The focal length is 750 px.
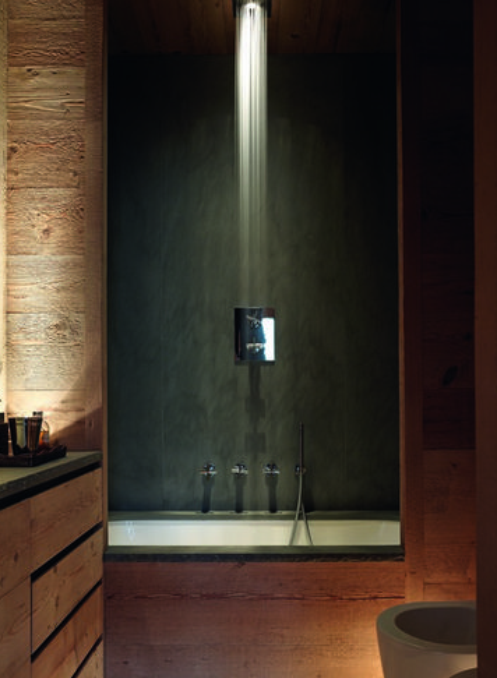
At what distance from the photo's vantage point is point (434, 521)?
2620mm

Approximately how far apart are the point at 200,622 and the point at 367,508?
1224mm

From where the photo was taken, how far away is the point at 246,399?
3532mm

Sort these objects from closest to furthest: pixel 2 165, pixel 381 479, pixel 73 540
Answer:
pixel 73 540, pixel 2 165, pixel 381 479

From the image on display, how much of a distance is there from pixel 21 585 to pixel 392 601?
1380 millimetres

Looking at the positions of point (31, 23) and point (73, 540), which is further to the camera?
point (31, 23)

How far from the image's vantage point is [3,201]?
2603mm

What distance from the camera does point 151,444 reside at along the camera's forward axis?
3508 mm

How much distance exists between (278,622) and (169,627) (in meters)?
0.37

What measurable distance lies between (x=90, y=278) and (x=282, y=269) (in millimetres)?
1212

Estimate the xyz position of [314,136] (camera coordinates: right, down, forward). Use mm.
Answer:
(315, -971, 3605)

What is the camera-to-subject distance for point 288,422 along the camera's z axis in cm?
352

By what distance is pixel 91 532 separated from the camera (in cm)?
239

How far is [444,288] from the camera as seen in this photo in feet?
8.72

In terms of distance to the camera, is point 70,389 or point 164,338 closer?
point 70,389

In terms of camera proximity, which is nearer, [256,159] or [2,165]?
[2,165]

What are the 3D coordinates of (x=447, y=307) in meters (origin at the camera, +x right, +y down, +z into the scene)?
(0.69, -0.11, 2.65)

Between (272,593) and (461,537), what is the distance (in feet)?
2.24

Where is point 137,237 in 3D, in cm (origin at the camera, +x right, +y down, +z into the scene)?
(-53, -48, 356)

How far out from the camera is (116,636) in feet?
8.31

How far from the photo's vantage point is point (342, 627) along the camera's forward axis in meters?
2.55

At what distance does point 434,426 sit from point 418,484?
212 mm

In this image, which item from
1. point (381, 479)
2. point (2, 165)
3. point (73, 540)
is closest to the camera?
point (73, 540)
